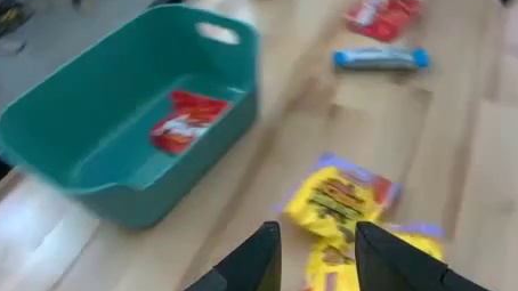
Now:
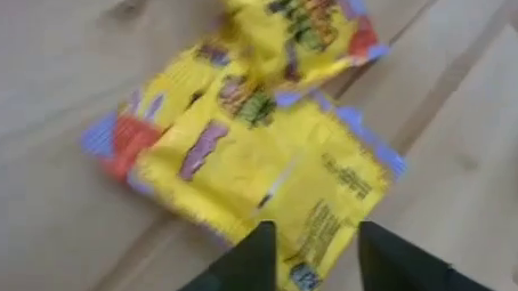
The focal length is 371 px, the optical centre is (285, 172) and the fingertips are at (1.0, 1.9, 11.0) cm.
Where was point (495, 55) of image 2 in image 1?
[485, 127]
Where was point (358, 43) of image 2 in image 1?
[380, 193]
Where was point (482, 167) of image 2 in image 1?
out of view
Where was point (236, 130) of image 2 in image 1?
[340, 270]
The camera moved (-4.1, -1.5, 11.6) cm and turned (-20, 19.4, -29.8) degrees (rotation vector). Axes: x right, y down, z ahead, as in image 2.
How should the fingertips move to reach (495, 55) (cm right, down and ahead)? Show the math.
Same point in image 1: (485, 127)
Lens distortion: small
Corrected for the turn = (485, 127) rotated by (20, -19.4, 29.8) degrees = (382, 76)
Shift in x = 382 - 495 = -113 px
Pixels from centre = 382 - 285 = 97 px
Depth = (focal length * move right - pixels from centre * move ahead) / shift = (371 * (-4.1) - 97 * 11.6) / (-113) = (-1521.1 - 1125.2) / (-113) = -2646.3 / (-113) = 23.4 cm
Right of the camera ≈ 13.4 cm
Down from the camera ≈ -7.5 cm
From the fingertips = (right, down, depth) - fingertips = (13.4, -7.5, 23.4) - (1.0, 1.9, 11.0) = (12.4, -9.4, 12.4) cm
Between the fingers? no
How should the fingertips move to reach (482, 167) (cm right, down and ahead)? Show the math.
Same point in image 1: out of view, so can't triangulate
Estimated depth ≈ 20.5 cm
Right of the camera = (x - centre x) * depth / focal length = (482 - 285) * 20.5 / 371 = 10.9 cm
Down from the camera = (y - centre y) * depth / focal length = (167 - 172) * 20.5 / 371 = -0.3 cm
From the fingertips = (right, down, depth) - fingertips = (10.9, -0.3, 20.5) - (1.0, 1.9, 11.0) = (9.9, -2.2, 9.5) cm
Between the fingers? no
